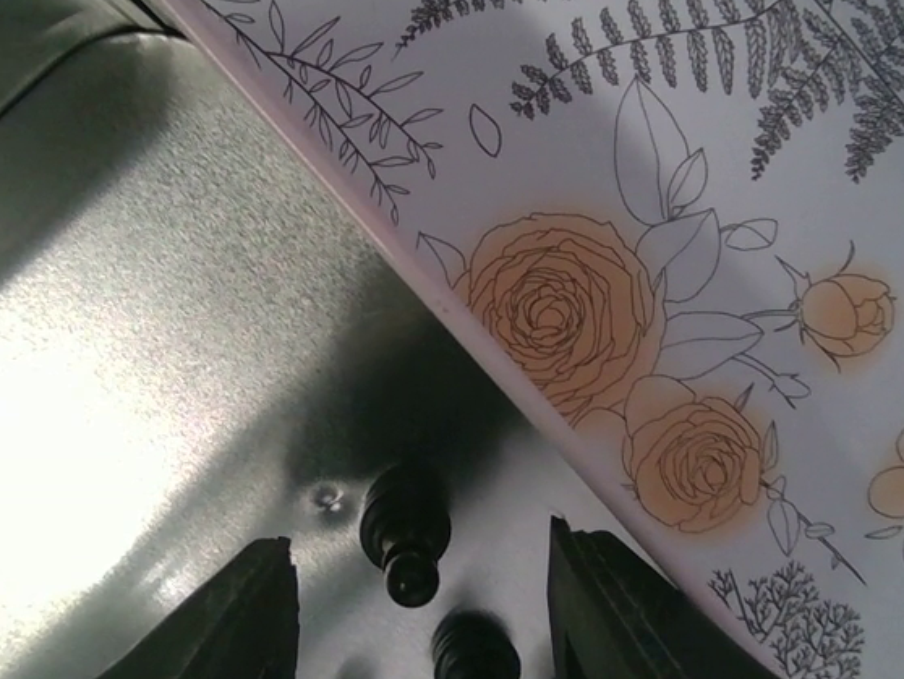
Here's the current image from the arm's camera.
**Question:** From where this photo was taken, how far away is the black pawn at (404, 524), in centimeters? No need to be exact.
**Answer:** 12cm.

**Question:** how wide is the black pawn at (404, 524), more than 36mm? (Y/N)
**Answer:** N

